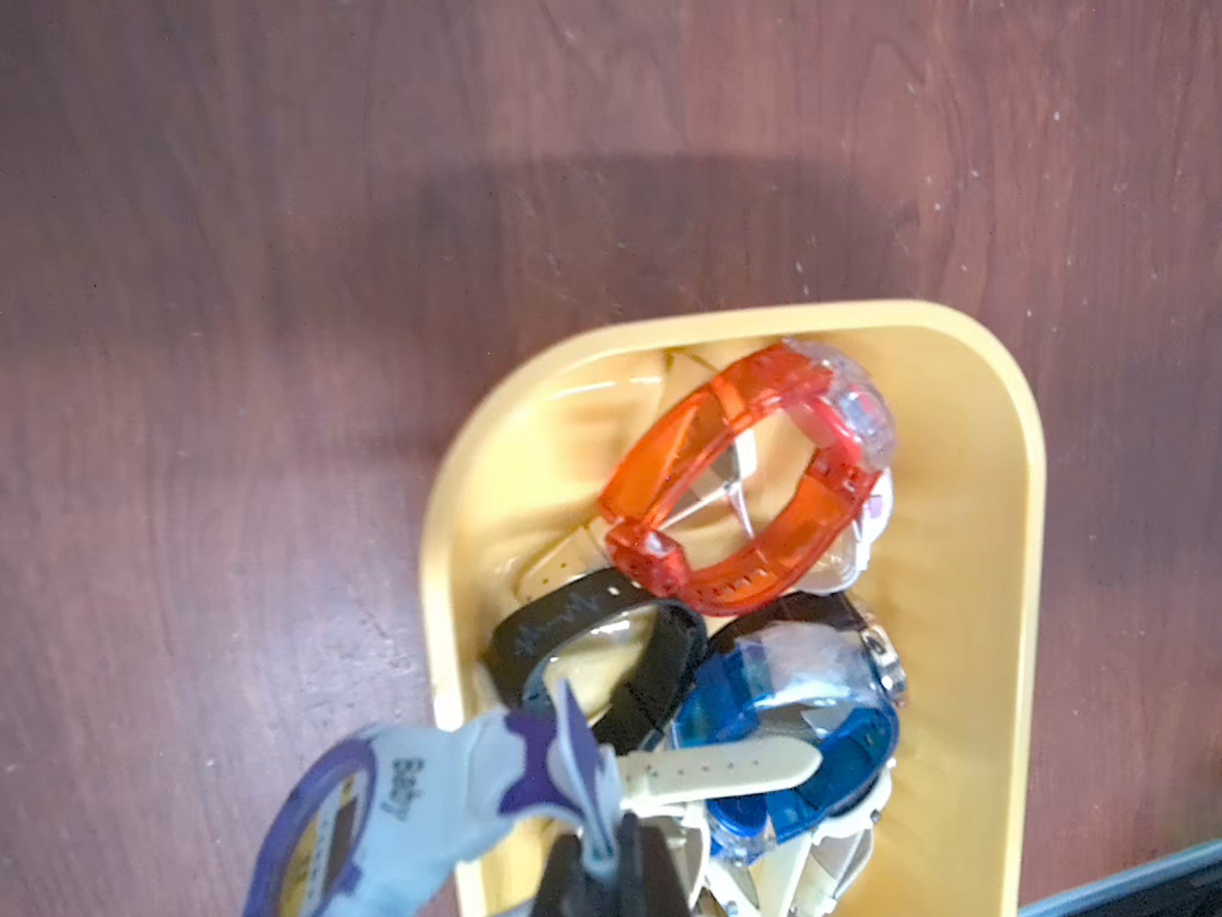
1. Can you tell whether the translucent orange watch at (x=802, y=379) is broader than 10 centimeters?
No.
